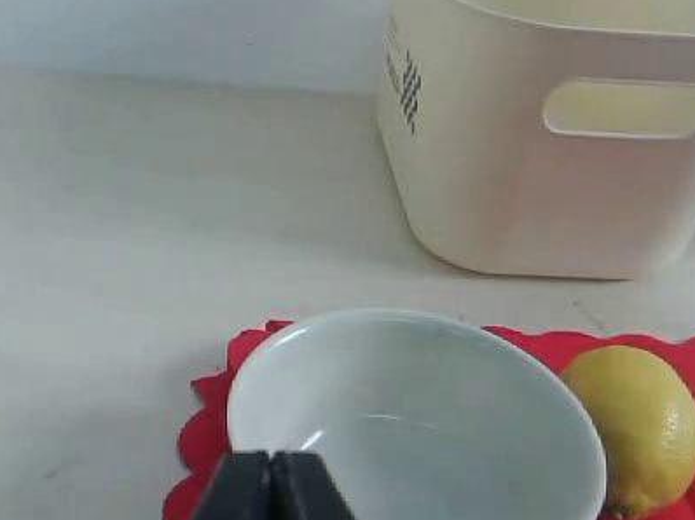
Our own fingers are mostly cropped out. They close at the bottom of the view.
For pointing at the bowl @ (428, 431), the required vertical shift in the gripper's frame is down.
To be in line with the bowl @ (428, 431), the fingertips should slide 0.06 metres to the right.
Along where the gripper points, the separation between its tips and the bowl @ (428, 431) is 0.21 metres.
